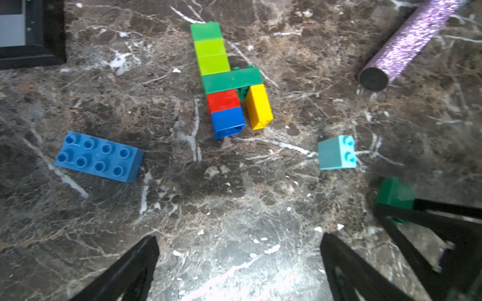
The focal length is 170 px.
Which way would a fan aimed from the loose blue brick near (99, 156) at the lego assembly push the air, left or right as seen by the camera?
Right.
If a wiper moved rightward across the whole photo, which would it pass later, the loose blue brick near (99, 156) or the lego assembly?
The lego assembly.
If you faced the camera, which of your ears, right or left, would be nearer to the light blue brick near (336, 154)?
Left.
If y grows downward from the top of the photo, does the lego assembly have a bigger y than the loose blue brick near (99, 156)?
No.
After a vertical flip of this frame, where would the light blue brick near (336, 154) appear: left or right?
Right.
